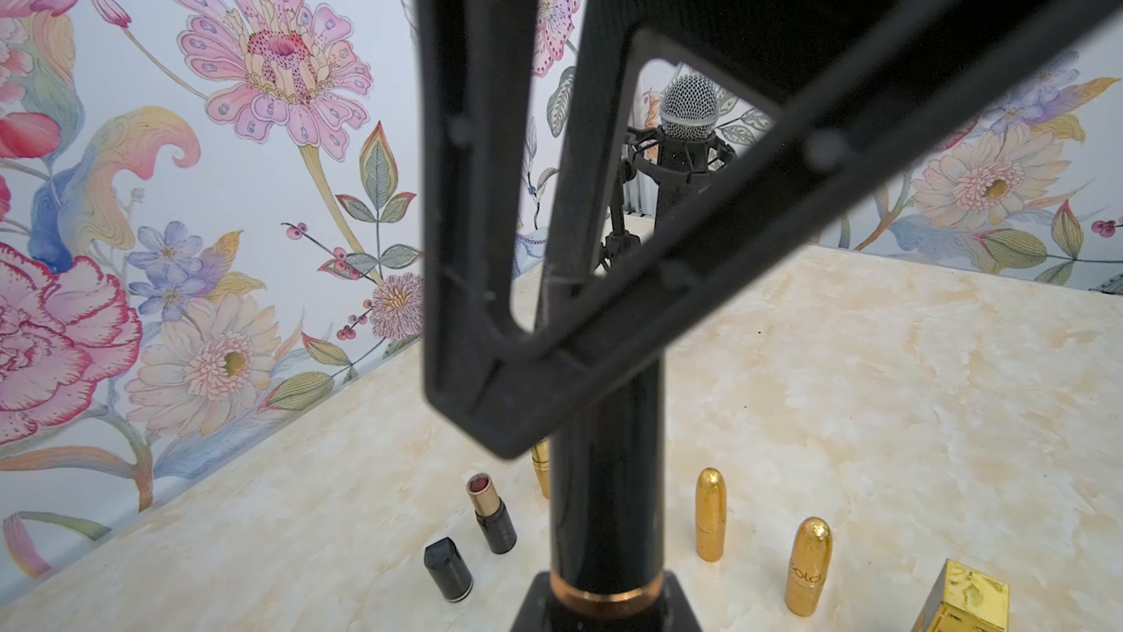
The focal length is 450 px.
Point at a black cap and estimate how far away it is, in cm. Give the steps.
Location: (442, 559)
Edge pixels: (433, 543), (463, 598)
Apparent size = √((463 - 433)² + (598 - 543)²) = 63 px
Physical size ≈ 4.2 cm
Depth = focal length × physical size / apparent size = 450 × 4.2 / 63 = 30.0 cm
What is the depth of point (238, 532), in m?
0.368
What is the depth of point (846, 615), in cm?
26.5
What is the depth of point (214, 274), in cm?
42.1
